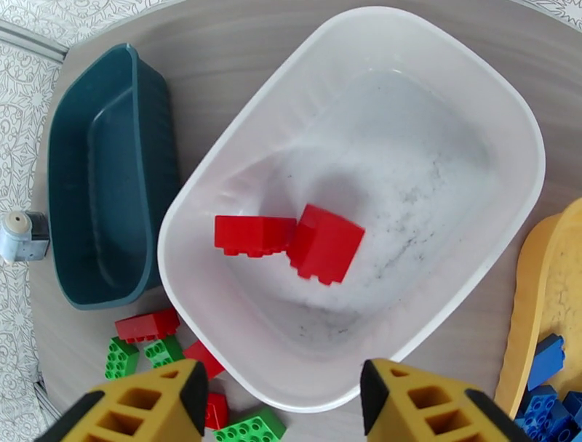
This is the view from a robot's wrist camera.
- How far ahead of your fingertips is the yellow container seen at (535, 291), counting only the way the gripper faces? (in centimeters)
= 3.7
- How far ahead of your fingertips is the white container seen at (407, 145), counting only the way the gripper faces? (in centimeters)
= 14.1
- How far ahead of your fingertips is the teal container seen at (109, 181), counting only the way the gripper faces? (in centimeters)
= 22.4
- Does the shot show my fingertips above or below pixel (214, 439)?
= above
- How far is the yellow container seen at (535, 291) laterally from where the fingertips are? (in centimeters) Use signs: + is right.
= 13.9
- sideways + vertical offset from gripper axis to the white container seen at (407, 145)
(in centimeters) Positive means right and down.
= (7.9, -4.3)
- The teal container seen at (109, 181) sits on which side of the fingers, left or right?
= left
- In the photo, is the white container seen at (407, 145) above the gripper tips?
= yes
